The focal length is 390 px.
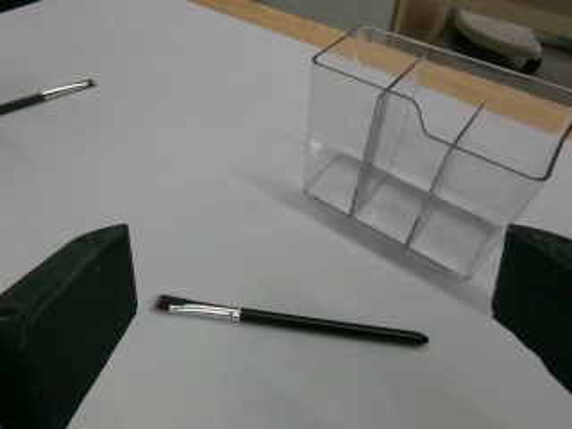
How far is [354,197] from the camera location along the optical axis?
25.1cm

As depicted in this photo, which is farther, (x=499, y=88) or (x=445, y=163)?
(x=499, y=88)

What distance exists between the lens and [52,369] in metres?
0.061

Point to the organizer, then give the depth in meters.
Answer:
[437,152], 0.193 meters

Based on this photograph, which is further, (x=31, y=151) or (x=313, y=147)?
(x=31, y=151)

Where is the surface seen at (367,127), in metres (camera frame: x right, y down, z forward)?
(0.044, -0.047, 0.212)

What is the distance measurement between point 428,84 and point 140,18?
15.39 inches

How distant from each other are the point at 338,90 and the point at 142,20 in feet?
1.231

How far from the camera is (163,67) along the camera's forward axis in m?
0.398

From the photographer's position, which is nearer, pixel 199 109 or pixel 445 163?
pixel 445 163

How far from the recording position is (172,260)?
0.792 ft

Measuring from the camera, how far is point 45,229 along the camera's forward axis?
25.4 cm

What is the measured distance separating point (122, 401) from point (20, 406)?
0.148 meters

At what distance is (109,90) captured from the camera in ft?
1.202

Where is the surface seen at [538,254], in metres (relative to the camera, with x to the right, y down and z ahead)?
(0.051, 0.008, 0.079)

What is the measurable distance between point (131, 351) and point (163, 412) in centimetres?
3.7

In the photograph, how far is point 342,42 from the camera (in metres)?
0.226

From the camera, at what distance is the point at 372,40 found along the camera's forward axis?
237mm
